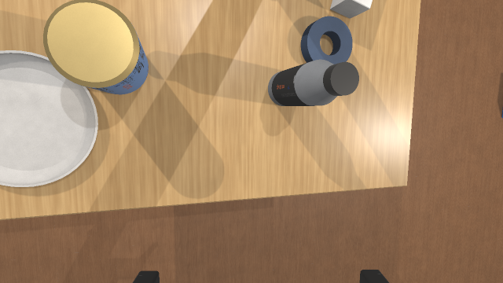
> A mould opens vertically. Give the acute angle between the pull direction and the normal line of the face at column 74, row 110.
0°
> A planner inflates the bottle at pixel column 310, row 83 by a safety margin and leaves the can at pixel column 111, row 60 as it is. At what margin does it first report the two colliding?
15cm
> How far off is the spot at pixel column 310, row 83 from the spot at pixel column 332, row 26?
15cm
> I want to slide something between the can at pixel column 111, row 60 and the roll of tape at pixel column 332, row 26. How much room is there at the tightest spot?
20cm
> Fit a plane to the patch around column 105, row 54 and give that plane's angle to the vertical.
90°
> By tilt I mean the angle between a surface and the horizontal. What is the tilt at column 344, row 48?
1°
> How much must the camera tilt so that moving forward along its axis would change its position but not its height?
72°
